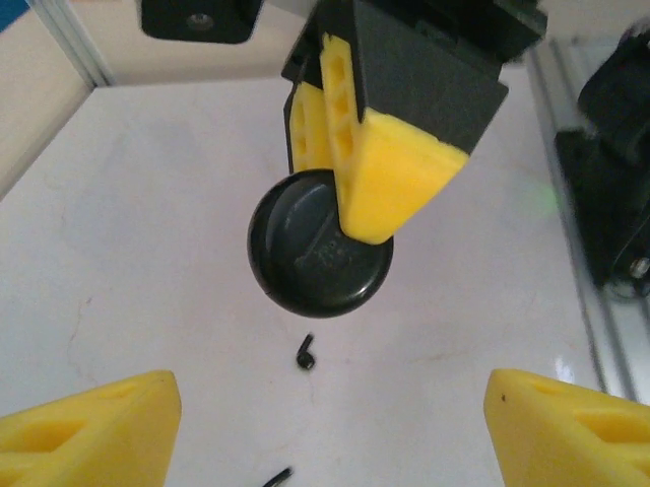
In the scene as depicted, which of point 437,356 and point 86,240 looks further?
point 86,240

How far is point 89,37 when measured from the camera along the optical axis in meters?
0.69

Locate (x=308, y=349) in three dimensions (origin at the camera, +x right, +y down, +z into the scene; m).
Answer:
(-0.016, 0.095, 0.352)

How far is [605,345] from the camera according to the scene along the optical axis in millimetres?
316

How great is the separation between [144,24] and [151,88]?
605 mm

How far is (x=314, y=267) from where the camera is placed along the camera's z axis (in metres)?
0.12

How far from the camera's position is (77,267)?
0.45 metres

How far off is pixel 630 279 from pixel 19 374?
0.56 m

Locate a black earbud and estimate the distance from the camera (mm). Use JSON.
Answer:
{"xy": [306, 353], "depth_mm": 342}

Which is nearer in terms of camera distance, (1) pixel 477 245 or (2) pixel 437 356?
(2) pixel 437 356

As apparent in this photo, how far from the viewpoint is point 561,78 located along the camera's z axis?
1.719 feet

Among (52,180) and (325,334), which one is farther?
(52,180)

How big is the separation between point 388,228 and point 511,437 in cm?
6.5

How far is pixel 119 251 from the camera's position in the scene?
0.46 meters

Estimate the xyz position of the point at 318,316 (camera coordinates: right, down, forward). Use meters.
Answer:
(-0.002, 0.024, 0.128)

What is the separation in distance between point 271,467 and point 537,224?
328 millimetres

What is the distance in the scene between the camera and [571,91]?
0.50m

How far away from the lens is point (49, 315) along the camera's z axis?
419mm
